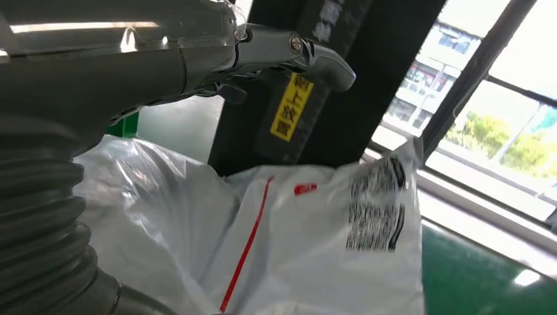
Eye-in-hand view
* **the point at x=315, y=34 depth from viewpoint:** 24.7 centimetres
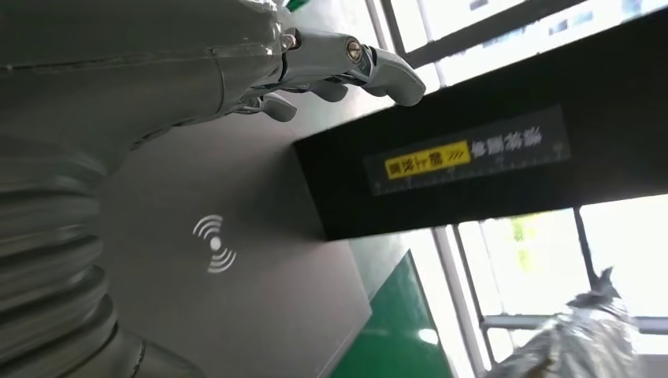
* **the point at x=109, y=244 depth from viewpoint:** 25.7 centimetres
